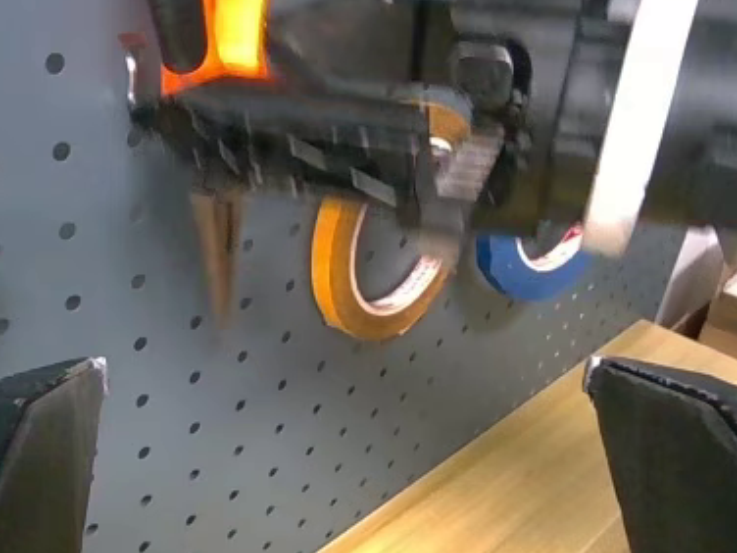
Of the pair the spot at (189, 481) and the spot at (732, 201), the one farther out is the spot at (189, 481).
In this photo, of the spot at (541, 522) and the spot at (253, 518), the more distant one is the spot at (541, 522).
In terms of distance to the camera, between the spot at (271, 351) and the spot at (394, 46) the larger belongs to the spot at (271, 351).
